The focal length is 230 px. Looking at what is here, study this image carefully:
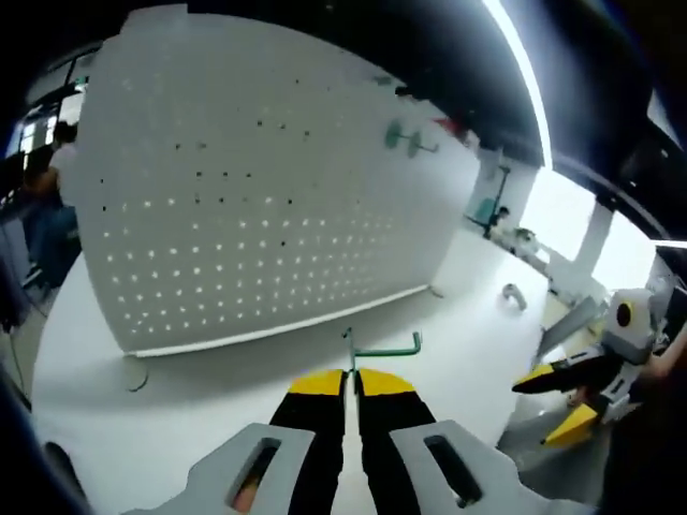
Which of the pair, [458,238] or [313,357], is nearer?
[313,357]

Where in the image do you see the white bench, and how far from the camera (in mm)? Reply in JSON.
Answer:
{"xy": [193, 418], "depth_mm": 168}

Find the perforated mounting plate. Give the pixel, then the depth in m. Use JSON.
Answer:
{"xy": [247, 215], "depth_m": 0.221}

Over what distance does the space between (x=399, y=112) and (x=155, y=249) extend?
341 millimetres

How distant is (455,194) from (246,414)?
55.7cm

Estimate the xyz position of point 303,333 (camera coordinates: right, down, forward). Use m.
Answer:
(-0.070, 0.114, 0.352)

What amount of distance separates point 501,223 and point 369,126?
13.095ft

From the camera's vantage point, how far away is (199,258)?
20.7cm

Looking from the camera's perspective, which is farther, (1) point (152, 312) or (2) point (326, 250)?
(2) point (326, 250)

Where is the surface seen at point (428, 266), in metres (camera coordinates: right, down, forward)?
(0.209, 0.010, 0.554)

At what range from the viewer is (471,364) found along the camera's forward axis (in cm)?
36.7

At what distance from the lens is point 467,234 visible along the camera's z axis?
1.60 metres

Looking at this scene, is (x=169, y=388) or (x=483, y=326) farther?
(x=483, y=326)

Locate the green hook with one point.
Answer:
(380, 353)

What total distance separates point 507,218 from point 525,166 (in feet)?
4.12

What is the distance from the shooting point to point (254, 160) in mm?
194

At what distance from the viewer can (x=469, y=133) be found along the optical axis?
140.76 inches

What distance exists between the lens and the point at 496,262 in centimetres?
113.6

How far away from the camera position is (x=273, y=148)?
0.20 m

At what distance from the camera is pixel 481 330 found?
47.8 cm
